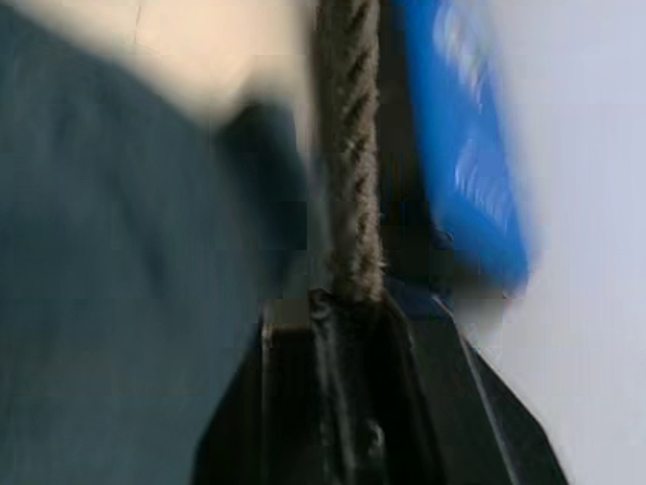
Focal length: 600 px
The depth of the braid at (350, 138) is 3.2 inches.
In this image, the depth of pixel (457, 377) is roughly 2.6 inches.
The estimated depth of pixel (503, 404) from the camera is 2.6 inches.
The distance from the camera to pixel (339, 154) comes out to 3.2 inches.
